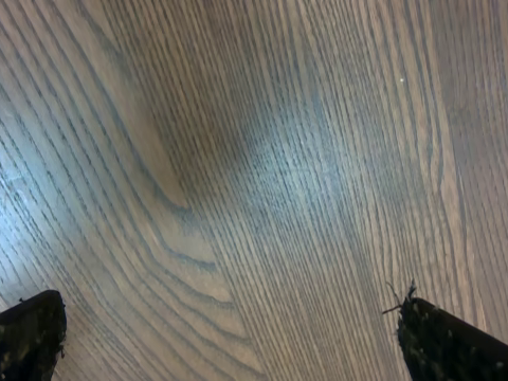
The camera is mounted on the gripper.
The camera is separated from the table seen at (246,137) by 7.6 inches.
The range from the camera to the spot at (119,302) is 8.1 inches.
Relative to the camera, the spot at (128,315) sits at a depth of 8.2 inches.
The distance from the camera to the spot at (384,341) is 9.9 inches.
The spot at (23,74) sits 6.5 inches from the camera.
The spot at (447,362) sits 3.0 inches from the camera.
